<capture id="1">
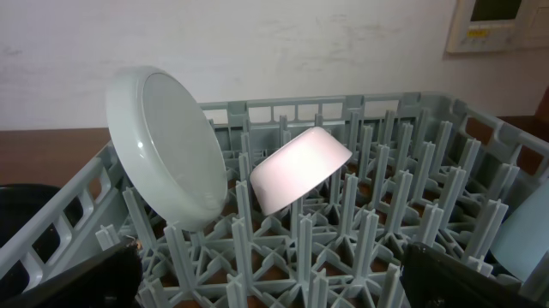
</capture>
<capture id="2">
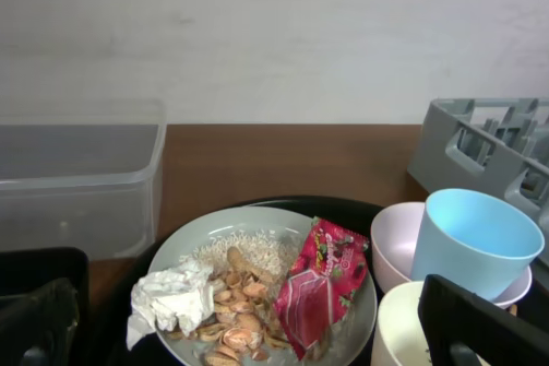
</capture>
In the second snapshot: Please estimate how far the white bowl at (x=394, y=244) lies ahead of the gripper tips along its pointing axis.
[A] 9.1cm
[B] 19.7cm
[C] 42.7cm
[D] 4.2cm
[B] 19.7cm
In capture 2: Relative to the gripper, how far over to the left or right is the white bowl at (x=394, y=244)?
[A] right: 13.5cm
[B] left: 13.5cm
[A] right: 13.5cm
